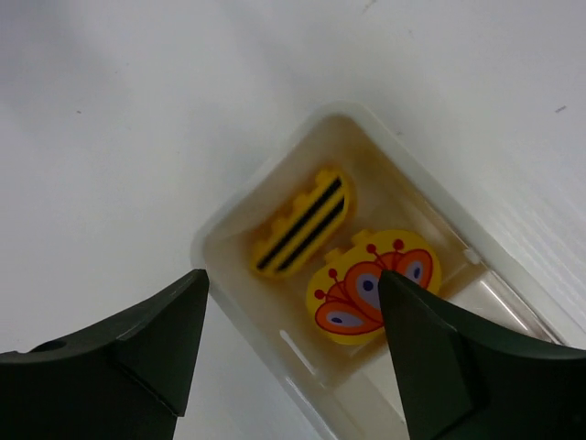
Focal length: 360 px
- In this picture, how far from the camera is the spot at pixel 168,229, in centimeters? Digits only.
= 22.7
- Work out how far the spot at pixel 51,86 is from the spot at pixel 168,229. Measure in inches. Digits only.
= 5.5
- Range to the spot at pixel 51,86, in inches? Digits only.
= 9.9
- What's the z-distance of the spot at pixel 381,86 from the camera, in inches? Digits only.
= 7.5
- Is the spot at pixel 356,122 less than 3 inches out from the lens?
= No
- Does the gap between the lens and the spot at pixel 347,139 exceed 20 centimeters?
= No
